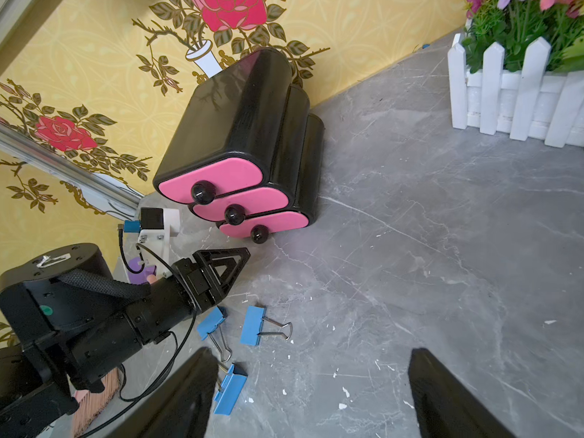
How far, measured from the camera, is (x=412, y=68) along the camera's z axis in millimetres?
455

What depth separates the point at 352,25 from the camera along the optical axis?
0.46 metres

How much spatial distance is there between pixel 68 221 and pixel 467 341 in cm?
96.1

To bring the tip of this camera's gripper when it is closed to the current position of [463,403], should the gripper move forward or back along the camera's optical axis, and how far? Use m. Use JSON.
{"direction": "back", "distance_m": 0.031}

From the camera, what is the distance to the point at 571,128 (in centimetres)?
24.4

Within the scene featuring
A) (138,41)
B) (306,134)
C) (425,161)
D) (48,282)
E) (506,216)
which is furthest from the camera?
(138,41)

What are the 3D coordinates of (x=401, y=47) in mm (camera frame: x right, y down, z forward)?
(223, -322, 485)

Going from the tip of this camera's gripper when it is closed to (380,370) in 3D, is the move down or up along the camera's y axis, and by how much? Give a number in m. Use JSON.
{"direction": "down", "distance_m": 0.109}

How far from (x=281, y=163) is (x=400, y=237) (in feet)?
0.62

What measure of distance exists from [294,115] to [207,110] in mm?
131

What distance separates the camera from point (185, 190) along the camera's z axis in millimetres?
372

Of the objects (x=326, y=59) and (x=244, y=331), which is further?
(x=326, y=59)

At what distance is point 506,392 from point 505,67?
0.996 feet

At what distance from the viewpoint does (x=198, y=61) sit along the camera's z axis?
1.737 feet

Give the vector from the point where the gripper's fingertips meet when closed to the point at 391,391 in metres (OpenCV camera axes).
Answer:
(0.101, 0.123, 0.164)

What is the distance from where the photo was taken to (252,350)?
14.61 inches

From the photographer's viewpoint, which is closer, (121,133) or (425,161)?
(425,161)

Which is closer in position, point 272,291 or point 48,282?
point 48,282

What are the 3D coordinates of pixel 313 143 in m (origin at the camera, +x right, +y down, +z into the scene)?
(0.041, -0.124, 0.437)

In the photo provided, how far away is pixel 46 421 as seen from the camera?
0.739 ft

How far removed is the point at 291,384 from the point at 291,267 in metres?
0.15

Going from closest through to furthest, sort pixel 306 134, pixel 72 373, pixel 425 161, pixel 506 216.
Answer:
pixel 72 373 < pixel 506 216 < pixel 425 161 < pixel 306 134

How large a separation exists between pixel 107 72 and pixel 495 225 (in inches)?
29.63

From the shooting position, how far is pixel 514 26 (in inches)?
8.71

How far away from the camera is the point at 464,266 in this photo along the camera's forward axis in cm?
27.2

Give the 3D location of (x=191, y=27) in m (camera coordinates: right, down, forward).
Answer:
(-0.189, -0.338, 0.483)

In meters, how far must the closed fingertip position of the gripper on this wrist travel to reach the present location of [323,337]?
0.25
